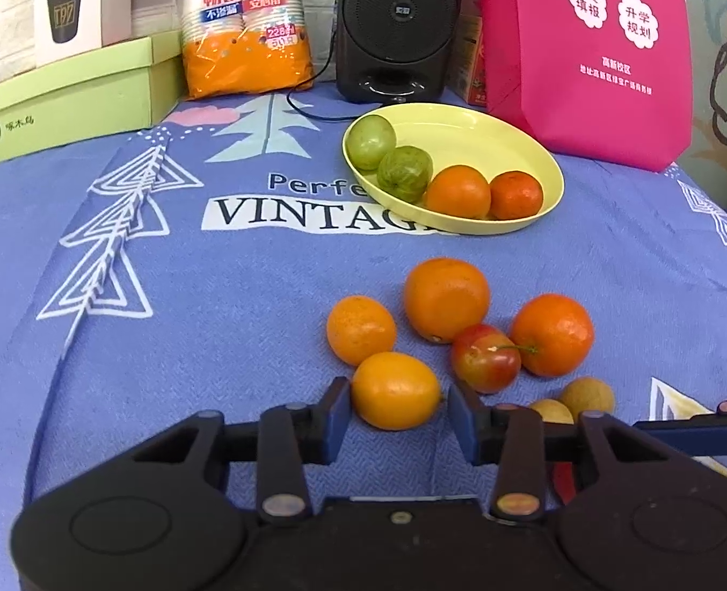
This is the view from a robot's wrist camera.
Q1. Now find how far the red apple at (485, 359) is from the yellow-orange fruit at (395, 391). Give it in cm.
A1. about 4.4 cm

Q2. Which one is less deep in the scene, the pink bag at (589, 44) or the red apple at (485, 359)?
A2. the red apple

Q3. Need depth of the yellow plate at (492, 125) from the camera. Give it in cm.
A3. about 35.5 cm

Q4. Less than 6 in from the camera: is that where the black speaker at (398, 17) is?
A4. no

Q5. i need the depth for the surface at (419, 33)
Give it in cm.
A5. about 34.9 cm

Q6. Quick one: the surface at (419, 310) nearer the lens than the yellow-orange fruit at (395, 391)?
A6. no

